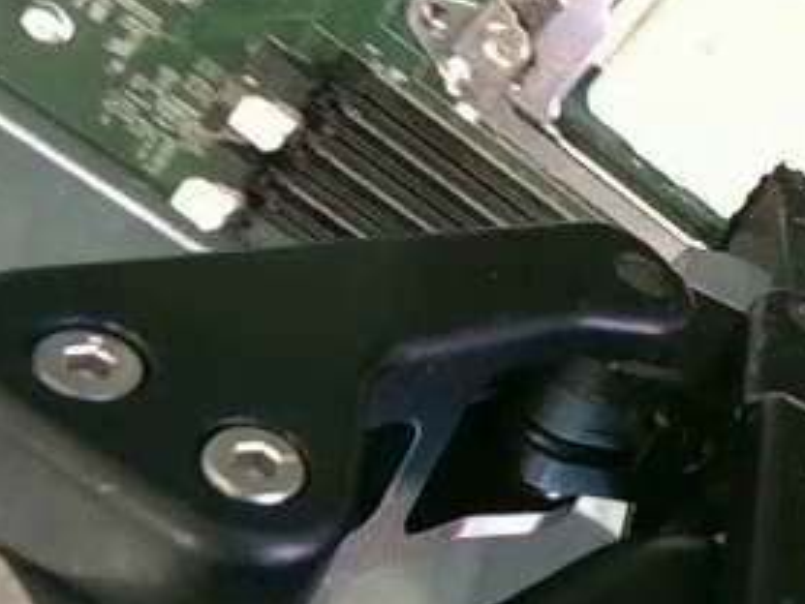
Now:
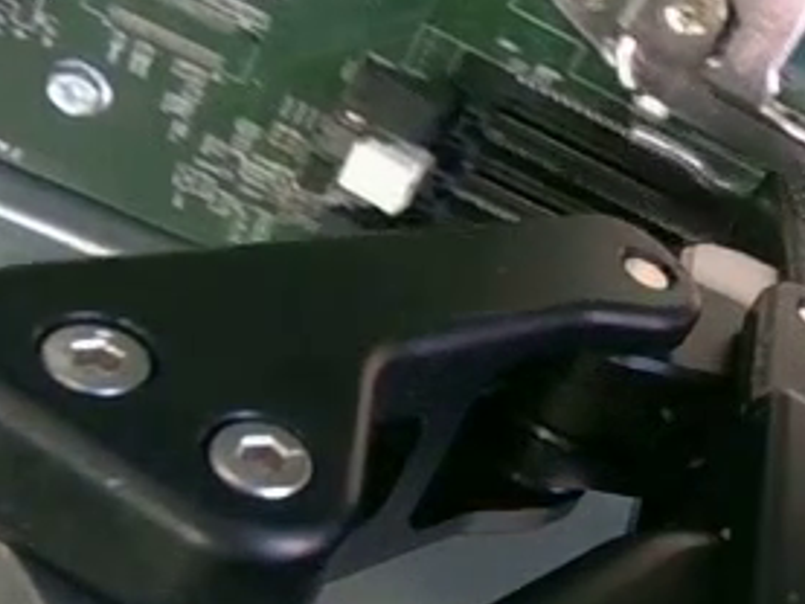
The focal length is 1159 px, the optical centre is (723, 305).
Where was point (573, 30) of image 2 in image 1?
[421, 47]
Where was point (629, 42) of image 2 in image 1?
[459, 62]
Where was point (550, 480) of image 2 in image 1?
on the gripper
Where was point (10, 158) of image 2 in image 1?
out of view
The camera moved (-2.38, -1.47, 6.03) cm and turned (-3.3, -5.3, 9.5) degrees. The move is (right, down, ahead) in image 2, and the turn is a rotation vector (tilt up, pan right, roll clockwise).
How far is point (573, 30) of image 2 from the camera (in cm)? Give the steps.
Match in image 1: (421, 47)
Lens distortion: small
Without the rotation = (421, 47) rotated by (3.3, 5.3, -9.5) degrees = (486, 27)
Shift in x = 486 - 573 = -87 px
Pixels from centre = 486 - 723 = -237 px
Depth = (focal length · move right - pixels from centre · move ahead) / shift = (1159 · (-2.38) - (-237) · 6.03) / (-87) = (-2758.42 - (-1429.11)) / (-87) = -1329.31 / (-87) = 15.3 cm
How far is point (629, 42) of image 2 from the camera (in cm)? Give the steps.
Match in image 1: (459, 62)
Lens distortion: small
Without the rotation = (459, 62) rotated by (3.3, 5.3, -9.5) degrees = (525, 35)
Shift in x = 525 - 629 = -104 px
Pixels from centre = 525 - 723 = -198 px
Depth = (focal length · move right - pixels from centre · move ahead) / shift = (1159 · (-2.38) - (-198) · 6.03) / (-104) = (-2758.42 - (-1193.94)) / (-104) = -1564.48 / (-104) = 15.0 cm
